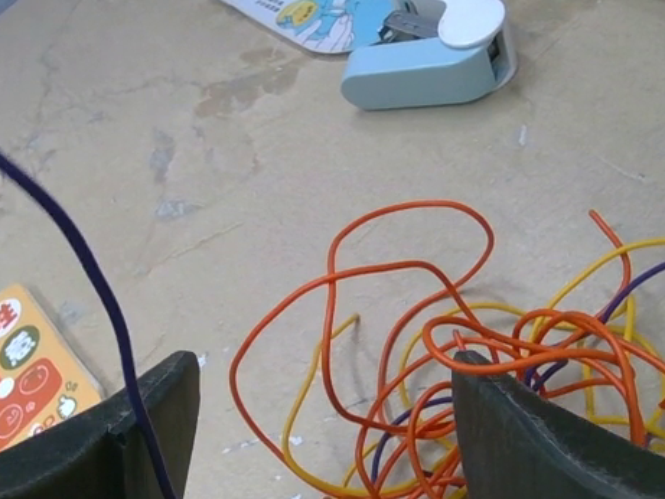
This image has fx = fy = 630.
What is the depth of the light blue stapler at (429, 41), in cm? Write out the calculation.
Physical size ≈ 5.8 cm
Edge pixels: (364, 46), (509, 36)
Size in the image = √((509 - 364)² + (46 - 36)²) = 145 px
Distance = focal length × physical size / size in the image = 630 × 5.8 / 145 = 25.2 cm
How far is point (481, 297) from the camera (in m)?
0.211
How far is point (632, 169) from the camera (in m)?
0.211
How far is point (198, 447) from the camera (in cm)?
22.8
